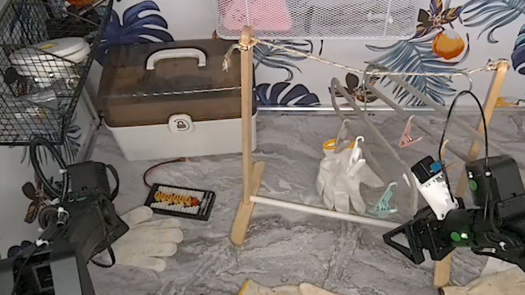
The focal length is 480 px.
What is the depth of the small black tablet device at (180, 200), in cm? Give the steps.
Real size ≈ 14.6 cm
Edge pixels: (146, 195), (213, 205)
Apparent size = √((213 − 146)² + (205 − 195)²) = 68 px
Distance = focal length × real size / apparent size = 480 × 14.6 / 68 = 103.1 cm
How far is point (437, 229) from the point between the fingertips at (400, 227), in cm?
10.6
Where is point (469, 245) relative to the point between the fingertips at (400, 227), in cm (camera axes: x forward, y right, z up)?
-11.8, 7.5, -1.0
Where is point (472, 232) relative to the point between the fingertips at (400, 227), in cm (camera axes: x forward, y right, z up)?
-13.4, 7.4, 1.0
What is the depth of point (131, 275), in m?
0.955
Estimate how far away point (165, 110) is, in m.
1.016
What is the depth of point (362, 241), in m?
1.003
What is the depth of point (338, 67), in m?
0.710
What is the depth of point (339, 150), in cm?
89.1
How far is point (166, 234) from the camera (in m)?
0.998
